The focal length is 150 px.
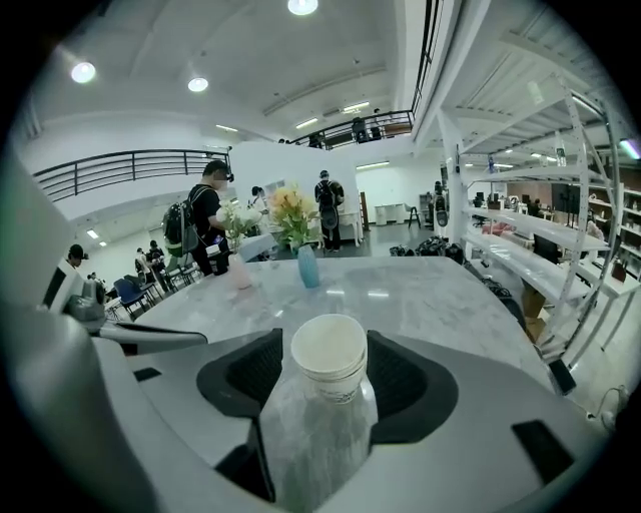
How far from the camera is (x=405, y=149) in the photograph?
363.1 cm

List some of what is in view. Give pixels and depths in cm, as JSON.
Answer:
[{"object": "cups", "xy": [330, 360], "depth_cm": 11.6}]

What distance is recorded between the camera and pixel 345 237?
11.067ft

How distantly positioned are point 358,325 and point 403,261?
43.7 centimetres

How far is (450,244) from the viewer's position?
1.981 m

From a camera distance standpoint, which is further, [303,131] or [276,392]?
[303,131]

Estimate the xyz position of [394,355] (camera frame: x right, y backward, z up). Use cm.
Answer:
(3.4, -6.3, -4.7)

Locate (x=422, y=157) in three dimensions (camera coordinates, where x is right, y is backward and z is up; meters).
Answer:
(3.134, -3.814, 3.260)

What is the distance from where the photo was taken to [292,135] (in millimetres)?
4889

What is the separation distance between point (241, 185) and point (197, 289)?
15.039ft

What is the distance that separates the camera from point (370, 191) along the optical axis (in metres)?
4.765

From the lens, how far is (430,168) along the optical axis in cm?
384.2

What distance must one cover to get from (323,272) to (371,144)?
16.560 ft

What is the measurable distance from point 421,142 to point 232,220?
189.05 inches

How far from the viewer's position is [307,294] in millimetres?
411

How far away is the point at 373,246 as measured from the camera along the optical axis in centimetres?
307.6

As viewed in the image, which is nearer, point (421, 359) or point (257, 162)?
point (421, 359)

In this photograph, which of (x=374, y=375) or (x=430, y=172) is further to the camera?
(x=430, y=172)
